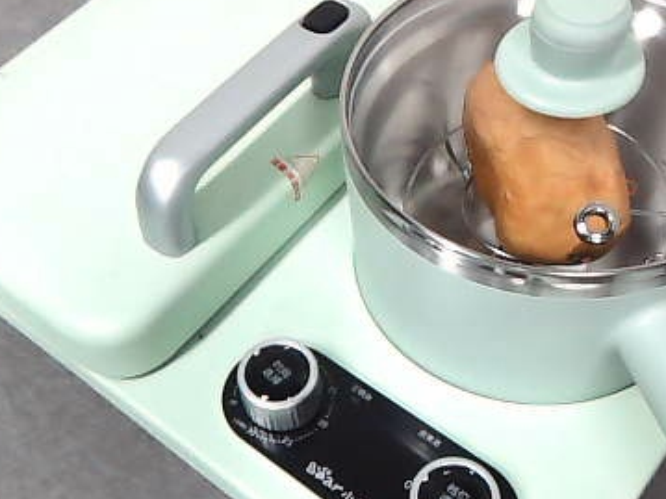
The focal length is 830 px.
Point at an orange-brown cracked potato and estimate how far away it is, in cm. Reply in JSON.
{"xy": [540, 166], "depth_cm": 29.9}
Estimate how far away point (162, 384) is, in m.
0.357
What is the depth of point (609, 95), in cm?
27.5
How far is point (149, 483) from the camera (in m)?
0.395
